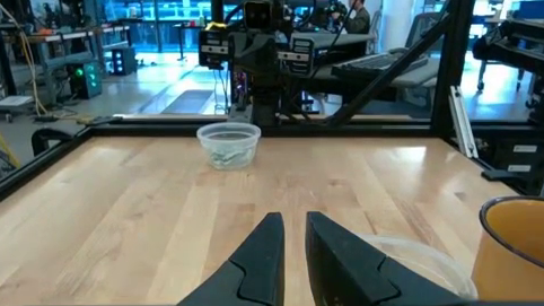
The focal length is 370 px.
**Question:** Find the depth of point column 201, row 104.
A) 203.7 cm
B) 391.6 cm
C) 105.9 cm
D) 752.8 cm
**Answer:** B

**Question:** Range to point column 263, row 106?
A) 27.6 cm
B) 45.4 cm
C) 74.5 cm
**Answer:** C

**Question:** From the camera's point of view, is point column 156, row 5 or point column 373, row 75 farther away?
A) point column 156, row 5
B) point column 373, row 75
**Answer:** A

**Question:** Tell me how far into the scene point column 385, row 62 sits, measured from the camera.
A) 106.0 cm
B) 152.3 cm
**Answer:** A

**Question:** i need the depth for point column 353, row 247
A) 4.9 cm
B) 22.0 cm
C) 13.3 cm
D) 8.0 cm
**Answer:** D

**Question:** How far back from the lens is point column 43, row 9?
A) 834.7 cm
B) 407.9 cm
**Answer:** B

